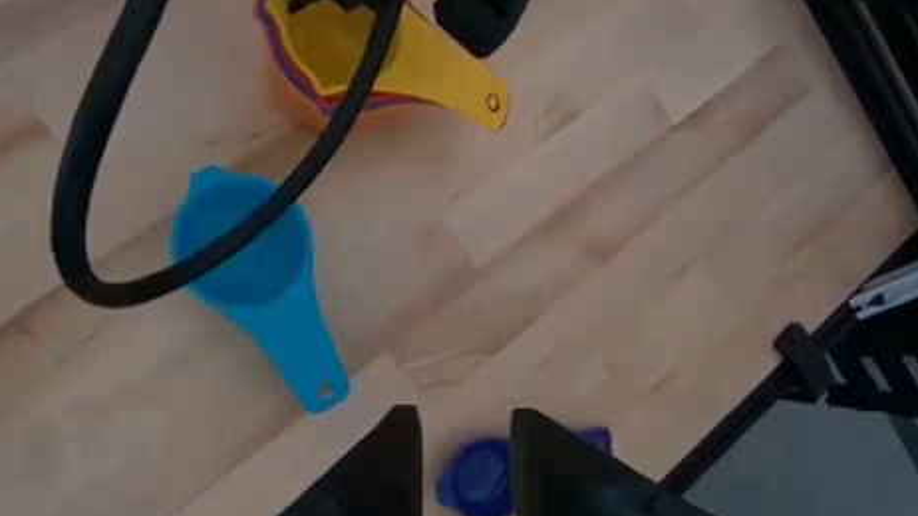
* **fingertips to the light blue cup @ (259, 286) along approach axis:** 24.0cm
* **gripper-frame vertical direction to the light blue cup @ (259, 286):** down
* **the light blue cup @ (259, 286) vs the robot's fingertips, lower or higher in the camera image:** higher
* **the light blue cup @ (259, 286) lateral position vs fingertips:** 9.6cm left
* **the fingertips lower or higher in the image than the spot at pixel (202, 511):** higher
